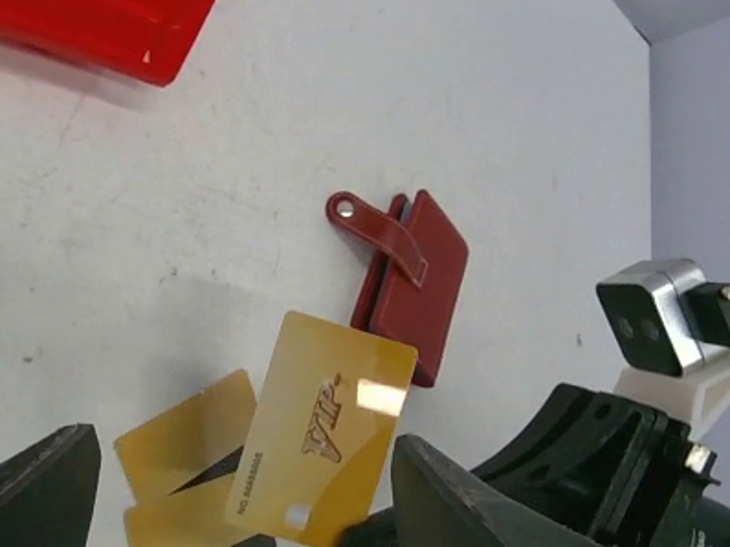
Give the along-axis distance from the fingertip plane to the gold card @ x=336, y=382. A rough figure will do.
I'd say 87 millimeters.
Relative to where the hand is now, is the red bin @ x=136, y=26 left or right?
Left, judging by the image.
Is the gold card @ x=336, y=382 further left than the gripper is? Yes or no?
no
